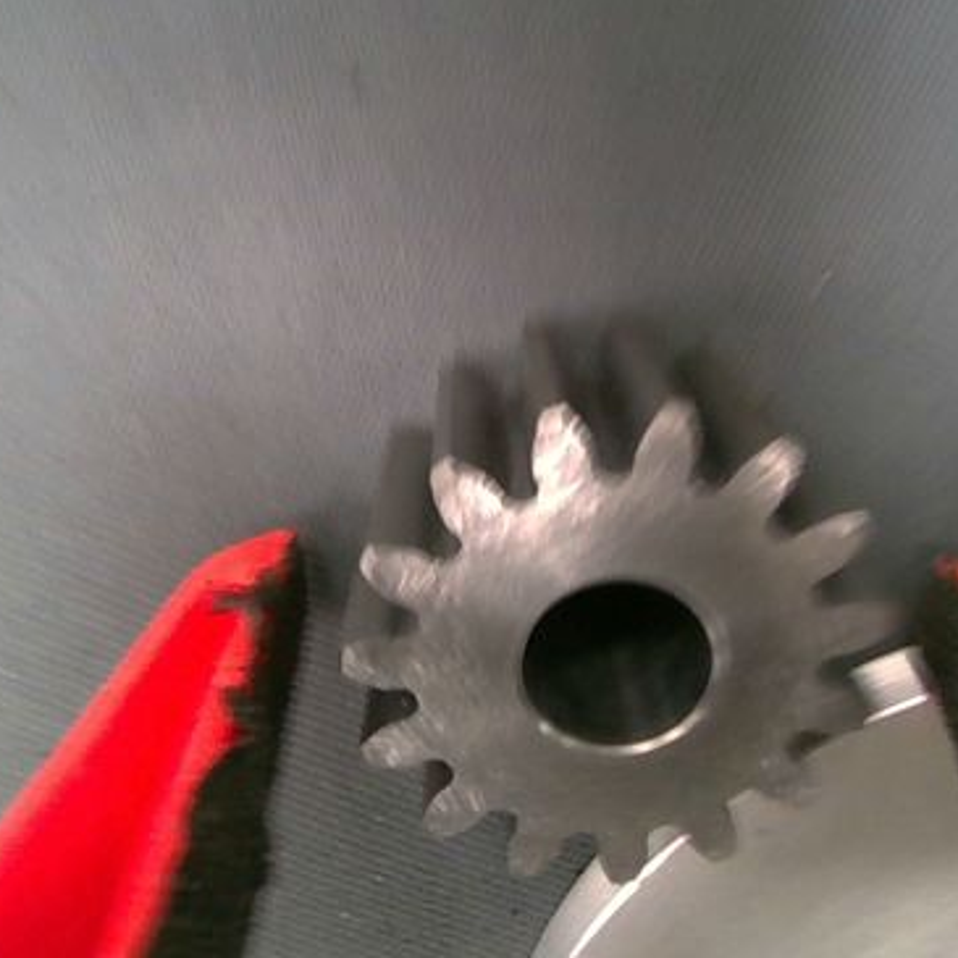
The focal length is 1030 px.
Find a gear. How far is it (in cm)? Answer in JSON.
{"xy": [615, 654], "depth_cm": 8.5}
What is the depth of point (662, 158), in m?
0.090
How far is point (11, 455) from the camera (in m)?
0.094
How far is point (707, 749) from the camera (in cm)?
7.9
